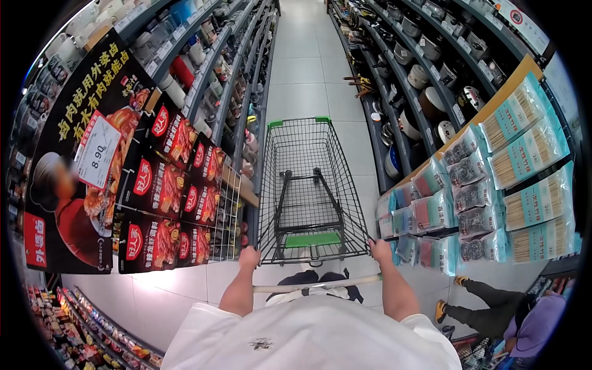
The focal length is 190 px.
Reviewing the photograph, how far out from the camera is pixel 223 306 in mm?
341

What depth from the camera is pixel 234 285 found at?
43.7 cm

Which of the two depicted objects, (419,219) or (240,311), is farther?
(419,219)

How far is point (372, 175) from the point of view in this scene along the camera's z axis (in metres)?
1.739

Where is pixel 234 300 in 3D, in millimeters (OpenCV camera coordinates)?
(-148, 263, 375)

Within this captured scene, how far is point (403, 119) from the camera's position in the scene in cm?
117.1

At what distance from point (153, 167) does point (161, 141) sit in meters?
0.082

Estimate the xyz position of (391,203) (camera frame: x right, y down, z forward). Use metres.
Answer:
(0.617, 0.104, 1.149)

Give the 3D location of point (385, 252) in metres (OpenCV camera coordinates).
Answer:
(0.314, 0.231, 0.605)

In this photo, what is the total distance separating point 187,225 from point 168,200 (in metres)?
0.173

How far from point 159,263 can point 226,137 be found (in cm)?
89.1

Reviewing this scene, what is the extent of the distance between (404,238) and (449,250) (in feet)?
1.310

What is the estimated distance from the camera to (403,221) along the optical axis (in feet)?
3.012

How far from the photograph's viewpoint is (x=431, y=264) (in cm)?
61.4

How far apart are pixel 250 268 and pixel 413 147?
50.81 inches

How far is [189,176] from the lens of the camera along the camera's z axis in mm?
582

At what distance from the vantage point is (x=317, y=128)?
3.572ft

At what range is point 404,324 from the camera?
245 mm

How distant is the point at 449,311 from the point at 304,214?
1773mm
